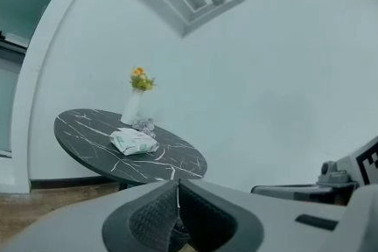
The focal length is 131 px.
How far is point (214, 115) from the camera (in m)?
0.905
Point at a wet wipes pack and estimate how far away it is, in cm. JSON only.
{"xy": [133, 143], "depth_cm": 45.3}
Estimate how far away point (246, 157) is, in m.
0.731
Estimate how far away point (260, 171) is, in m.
0.668
